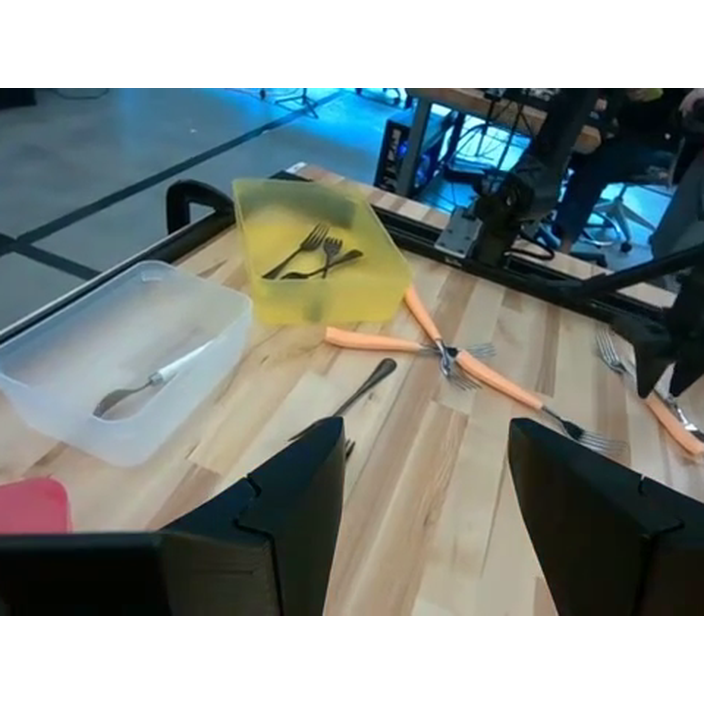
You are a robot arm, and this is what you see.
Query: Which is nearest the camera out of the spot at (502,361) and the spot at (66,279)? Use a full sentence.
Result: When the spot at (502,361) and the spot at (66,279) are compared by distance to the camera, the closer is the spot at (502,361).
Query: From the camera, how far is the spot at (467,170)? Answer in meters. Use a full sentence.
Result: From where the picture was taken, the spot at (467,170) is about 2.703 m away.
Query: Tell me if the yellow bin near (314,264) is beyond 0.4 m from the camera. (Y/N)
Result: Y
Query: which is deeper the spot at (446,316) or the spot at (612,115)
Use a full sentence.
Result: Of the spot at (446,316) and the spot at (612,115), the more distant from the viewpoint is the spot at (612,115).
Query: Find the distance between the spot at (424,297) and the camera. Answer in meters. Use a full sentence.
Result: The spot at (424,297) is at a depth of 0.644 m.
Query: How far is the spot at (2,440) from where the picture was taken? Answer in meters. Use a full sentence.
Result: The z-distance from the camera to the spot at (2,440) is 0.387 m.
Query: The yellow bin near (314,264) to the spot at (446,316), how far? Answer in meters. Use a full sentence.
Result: The yellow bin near (314,264) and the spot at (446,316) are 0.191 m apart.
